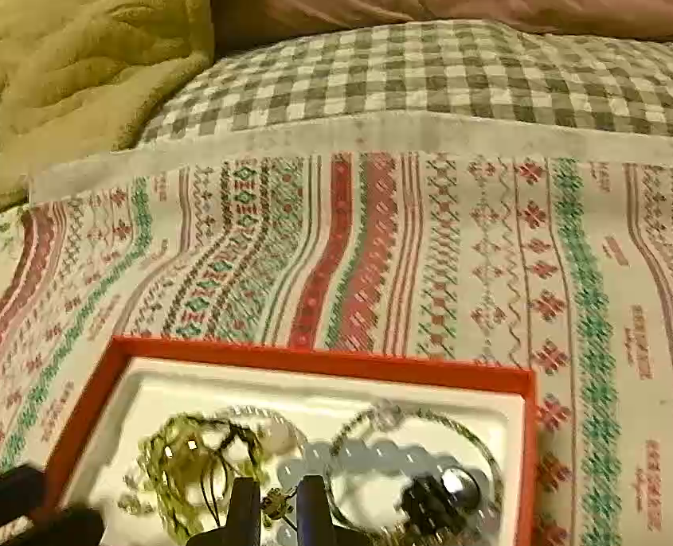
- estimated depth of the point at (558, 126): 30.5 cm
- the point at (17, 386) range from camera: 26.7 cm
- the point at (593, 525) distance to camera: 15.9 cm
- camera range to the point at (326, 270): 28.6 cm
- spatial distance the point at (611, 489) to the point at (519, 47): 36.8 cm
